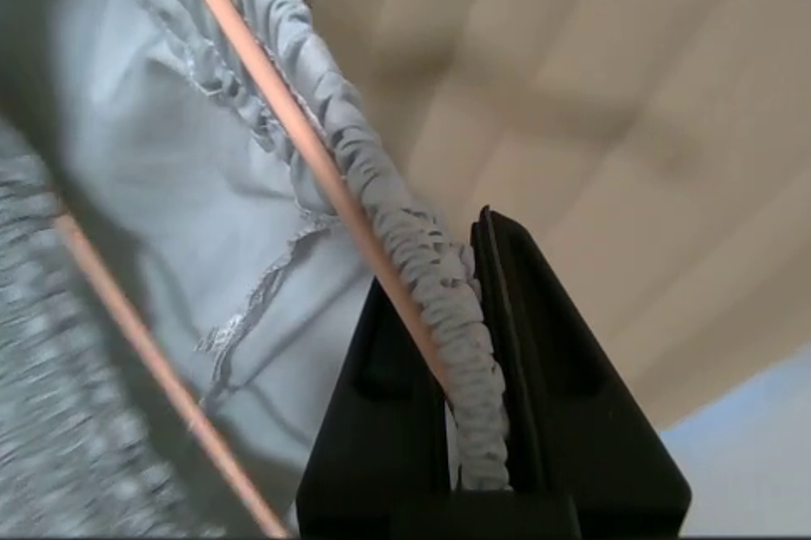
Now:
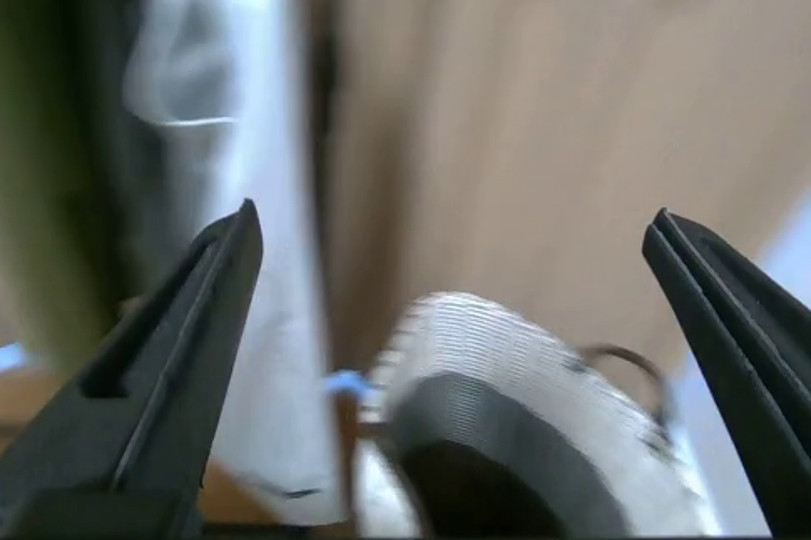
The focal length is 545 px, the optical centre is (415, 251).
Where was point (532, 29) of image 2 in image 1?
[495, 183]
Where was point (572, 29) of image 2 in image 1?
[540, 187]
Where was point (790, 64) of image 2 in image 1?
[758, 249]
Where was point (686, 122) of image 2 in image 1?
[640, 273]
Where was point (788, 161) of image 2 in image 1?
[731, 323]
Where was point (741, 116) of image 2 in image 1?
[696, 278]
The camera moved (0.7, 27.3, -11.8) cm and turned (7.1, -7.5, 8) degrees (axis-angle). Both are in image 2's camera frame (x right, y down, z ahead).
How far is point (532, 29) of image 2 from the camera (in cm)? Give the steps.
In image 1: (495, 183)
Lens distortion: small
Without the rotation = (495, 183) rotated by (-7.1, 7.5, -8) degrees = (563, 234)
Shift in y = 234 - 29 = 205 px
Pixels from centre = 234 - 251 = -17 px
Depth = (focal length * move down - pixels from centre * move ahead) / shift = (545 * 27.3 - (-17) * (-11.8)) / 205 = (14878.5 - 200.6) / 205 = 14677.9 / 205 = 71.6 cm
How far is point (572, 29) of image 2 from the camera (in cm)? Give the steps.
In image 1: (540, 187)
Lens distortion: small
Without the rotation = (540, 187) rotated by (-7.1, 7.5, -8) degrees = (610, 231)
Shift in y = 231 - 29 = 202 px
Pixels from centre = 231 - 251 = -20 px
Depth = (focal length * move down - pixels from centre * move ahead) / shift = (545 * 27.3 - (-20) * (-11.8)) / 202 = (14878.5 - 236) / 202 = 14642.5 / 202 = 72.5 cm
